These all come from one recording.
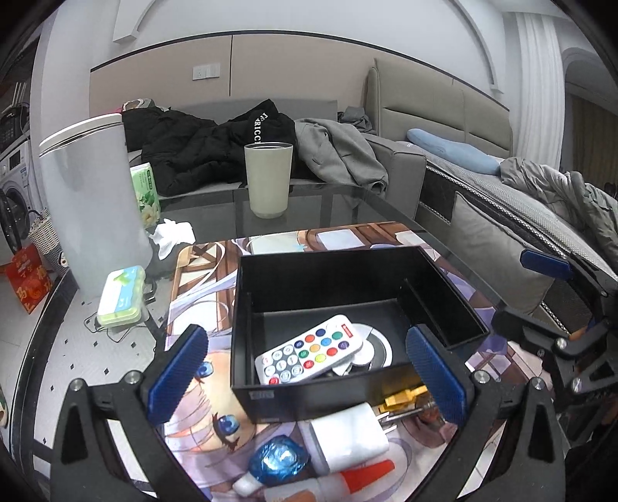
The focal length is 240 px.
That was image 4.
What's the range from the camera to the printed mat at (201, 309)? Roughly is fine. It's about 23 centimeters away.
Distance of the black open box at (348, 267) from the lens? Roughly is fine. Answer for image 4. Somewhere near 22 centimeters.
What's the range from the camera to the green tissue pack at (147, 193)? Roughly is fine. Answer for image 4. 34 centimeters, roughly.
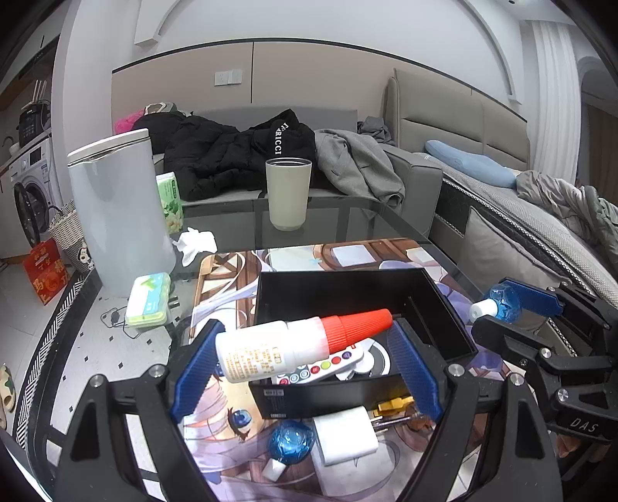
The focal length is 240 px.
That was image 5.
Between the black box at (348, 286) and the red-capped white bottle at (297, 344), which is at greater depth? The black box is further away.
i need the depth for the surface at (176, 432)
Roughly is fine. Roughly 4 centimeters.
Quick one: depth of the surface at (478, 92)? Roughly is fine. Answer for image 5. Around 124 centimeters.
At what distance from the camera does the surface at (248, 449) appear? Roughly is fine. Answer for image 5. I'd estimate 14 centimeters.
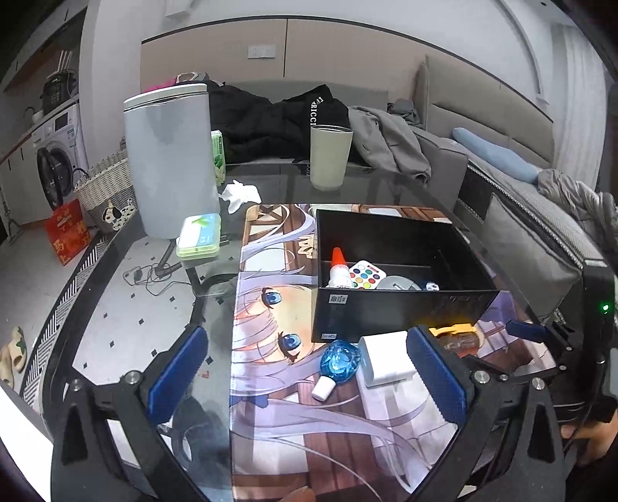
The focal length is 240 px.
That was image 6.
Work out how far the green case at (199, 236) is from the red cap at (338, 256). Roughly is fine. Roughly 17 centimeters.
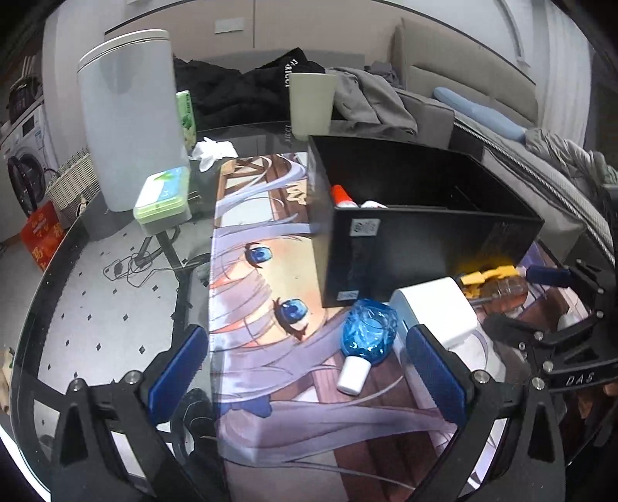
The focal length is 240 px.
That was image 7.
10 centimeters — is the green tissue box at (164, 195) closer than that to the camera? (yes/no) no
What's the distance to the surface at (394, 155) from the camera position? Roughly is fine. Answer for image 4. It's 82 centimeters away.
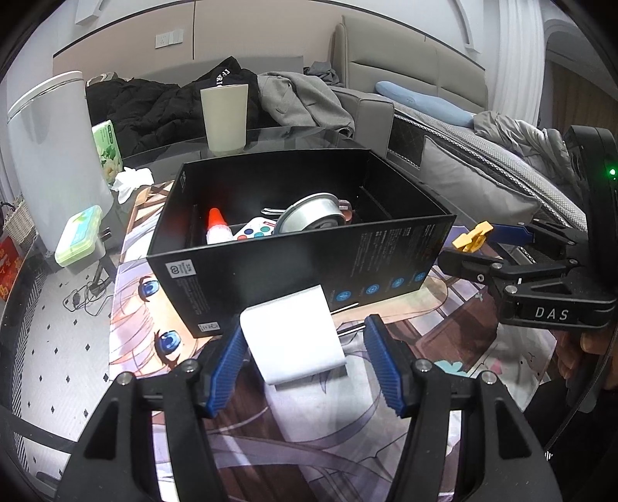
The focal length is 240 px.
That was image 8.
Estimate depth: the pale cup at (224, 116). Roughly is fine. 33 centimeters from the camera.
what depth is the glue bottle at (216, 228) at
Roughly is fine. Estimated at 17 centimeters.
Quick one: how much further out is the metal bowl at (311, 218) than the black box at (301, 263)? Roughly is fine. Around 4 centimeters deeper.
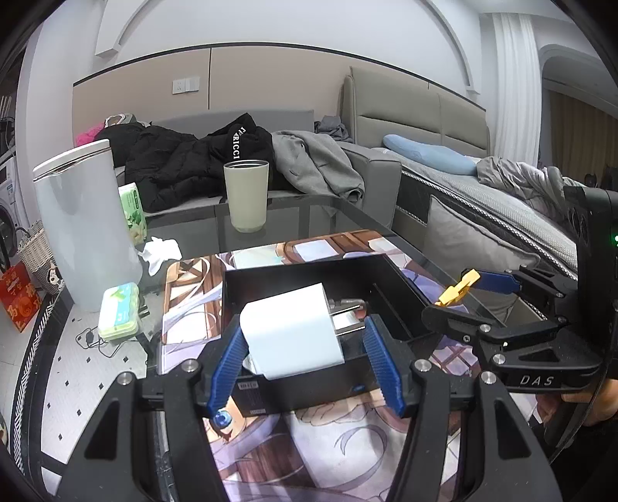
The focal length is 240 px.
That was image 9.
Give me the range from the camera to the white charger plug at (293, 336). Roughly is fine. Looks like 10 centimeters.
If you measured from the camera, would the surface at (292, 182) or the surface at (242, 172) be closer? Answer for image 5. It looks like the surface at (292, 182) is nearer.
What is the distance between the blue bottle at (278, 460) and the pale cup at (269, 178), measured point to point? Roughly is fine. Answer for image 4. Somewhere around 38 centimeters.
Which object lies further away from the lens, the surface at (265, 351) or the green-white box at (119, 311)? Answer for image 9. The more distant is the green-white box at (119, 311).
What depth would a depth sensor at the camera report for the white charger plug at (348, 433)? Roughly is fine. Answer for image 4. Depth: 12 centimeters.
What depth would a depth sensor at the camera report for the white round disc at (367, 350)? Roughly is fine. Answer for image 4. Maybe 18 centimeters.
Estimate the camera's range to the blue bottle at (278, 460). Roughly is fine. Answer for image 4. 11 centimeters from the camera.
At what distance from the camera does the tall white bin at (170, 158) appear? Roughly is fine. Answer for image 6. 26 centimeters or so.
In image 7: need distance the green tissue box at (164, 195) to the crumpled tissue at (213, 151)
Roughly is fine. 18 centimeters
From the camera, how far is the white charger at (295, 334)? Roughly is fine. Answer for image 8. I'd estimate 10 centimeters.
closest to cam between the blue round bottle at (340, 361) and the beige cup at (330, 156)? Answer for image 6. The blue round bottle is nearer.
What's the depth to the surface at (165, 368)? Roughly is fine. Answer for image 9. 19 centimeters, roughly.
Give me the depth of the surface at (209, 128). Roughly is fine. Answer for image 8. Somewhere near 34 centimeters.
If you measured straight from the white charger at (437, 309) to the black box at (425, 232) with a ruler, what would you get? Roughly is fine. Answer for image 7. About 4 centimeters, straight-line.
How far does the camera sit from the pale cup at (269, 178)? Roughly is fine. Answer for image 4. Roughly 38 centimeters.
